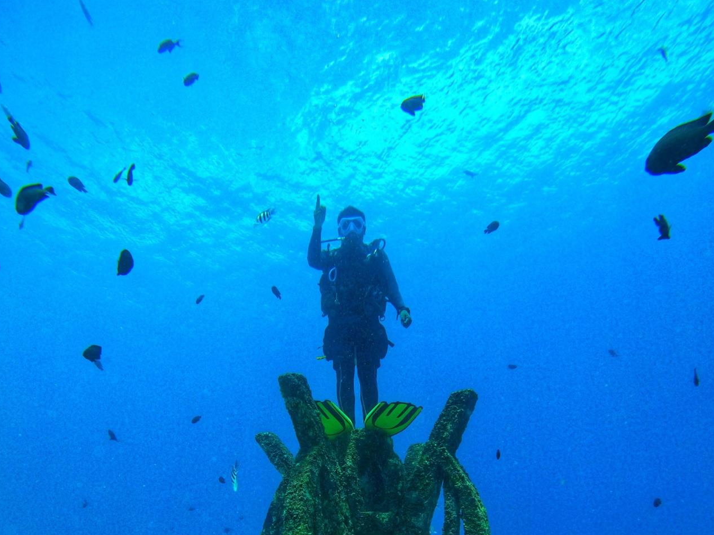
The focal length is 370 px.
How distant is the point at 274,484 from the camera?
38.6 m

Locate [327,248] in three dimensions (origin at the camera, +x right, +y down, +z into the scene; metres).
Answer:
(-0.60, -0.39, 7.57)

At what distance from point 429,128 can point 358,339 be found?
1669 centimetres

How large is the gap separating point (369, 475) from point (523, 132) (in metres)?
22.4

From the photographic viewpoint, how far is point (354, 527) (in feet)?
7.15

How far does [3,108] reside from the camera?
706 inches

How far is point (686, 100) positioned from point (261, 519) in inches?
2010

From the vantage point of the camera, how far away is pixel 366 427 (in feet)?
9.26

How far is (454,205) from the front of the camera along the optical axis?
2746cm

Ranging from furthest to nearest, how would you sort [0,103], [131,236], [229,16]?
[131,236]
[0,103]
[229,16]

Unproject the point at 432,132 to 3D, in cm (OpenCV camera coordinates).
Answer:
(414, -738, 2016)

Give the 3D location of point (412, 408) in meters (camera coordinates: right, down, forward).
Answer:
(0.43, 1.08, 2.85)

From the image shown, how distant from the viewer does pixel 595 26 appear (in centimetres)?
1603

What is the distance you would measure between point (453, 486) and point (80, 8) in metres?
21.8

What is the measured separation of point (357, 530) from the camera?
7.66 ft

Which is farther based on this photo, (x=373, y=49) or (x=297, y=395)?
(x=373, y=49)

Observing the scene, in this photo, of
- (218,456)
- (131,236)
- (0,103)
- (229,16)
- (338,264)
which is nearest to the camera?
(338,264)

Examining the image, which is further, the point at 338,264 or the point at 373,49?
the point at 373,49

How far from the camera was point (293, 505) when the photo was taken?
1858 millimetres

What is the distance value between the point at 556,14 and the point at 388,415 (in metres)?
19.2

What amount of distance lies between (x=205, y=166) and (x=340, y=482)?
23105 millimetres

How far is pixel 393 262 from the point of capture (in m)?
35.6

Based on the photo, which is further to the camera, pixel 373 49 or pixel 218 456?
pixel 218 456
